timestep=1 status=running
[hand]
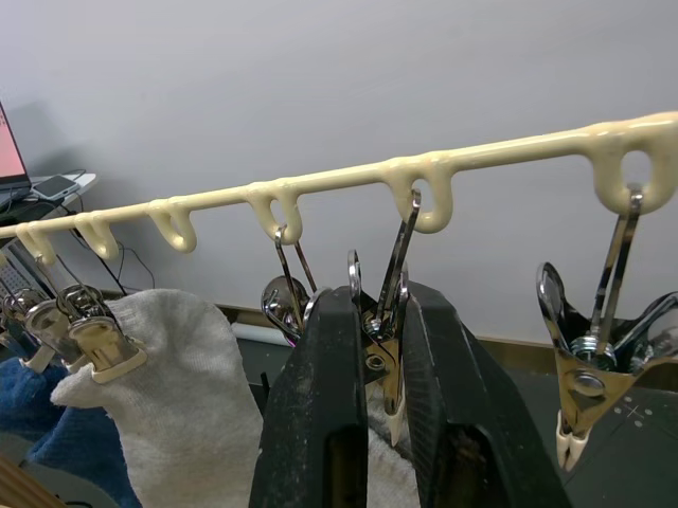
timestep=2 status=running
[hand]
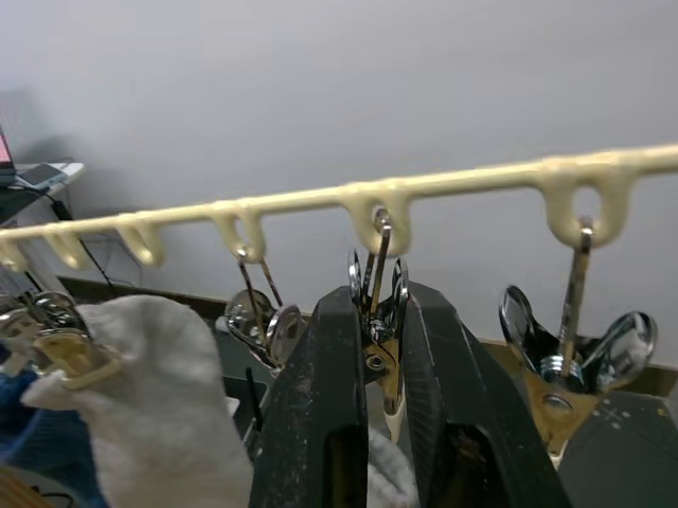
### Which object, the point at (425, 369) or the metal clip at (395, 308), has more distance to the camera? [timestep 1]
metal clip at (395, 308)

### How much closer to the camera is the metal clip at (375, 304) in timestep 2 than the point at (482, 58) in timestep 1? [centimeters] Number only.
60.7

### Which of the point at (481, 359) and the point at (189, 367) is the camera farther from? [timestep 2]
point at (189, 367)

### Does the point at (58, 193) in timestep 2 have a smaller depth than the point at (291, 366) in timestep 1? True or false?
False.

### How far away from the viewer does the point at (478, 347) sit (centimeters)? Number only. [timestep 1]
7.3

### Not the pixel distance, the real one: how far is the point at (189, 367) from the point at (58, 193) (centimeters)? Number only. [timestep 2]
93.2

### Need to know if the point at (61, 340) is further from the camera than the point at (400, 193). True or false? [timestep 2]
True.

